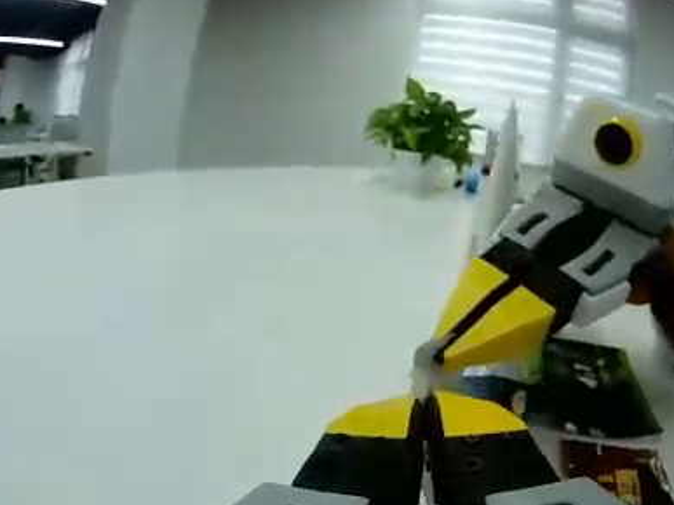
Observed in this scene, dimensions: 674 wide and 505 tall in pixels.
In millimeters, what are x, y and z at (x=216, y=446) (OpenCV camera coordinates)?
(-57, 85, 142)

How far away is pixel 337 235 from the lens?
20.16 inches

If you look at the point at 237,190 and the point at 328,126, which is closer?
the point at 237,190

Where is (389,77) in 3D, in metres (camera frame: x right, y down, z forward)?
(0.335, -1.256, 2.430)

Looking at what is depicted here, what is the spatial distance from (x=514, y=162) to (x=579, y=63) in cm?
245.0

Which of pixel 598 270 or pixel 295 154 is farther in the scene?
pixel 295 154

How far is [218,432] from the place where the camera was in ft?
0.495

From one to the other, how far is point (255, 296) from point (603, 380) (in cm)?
27.0

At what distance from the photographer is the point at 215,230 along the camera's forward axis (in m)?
0.469

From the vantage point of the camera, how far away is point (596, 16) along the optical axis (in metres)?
1.670

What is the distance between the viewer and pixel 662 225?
138 mm

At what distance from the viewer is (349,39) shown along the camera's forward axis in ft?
8.166

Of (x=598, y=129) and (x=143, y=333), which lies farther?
(x=143, y=333)

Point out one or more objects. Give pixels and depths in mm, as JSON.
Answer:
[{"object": "dark red packet", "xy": [619, 478], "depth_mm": 112}, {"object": "tall white bottle", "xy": [504, 166], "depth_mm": 252}, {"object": "potted plant", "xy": [425, 126], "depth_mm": 1031}, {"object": "dark green packet", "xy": [596, 387], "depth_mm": 185}, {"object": "white table", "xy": [124, 343], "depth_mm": 203}]

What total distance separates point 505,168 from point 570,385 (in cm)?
16.6

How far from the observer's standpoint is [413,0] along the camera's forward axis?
7.298 ft

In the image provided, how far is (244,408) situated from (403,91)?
2597 mm

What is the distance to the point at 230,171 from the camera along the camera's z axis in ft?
3.695
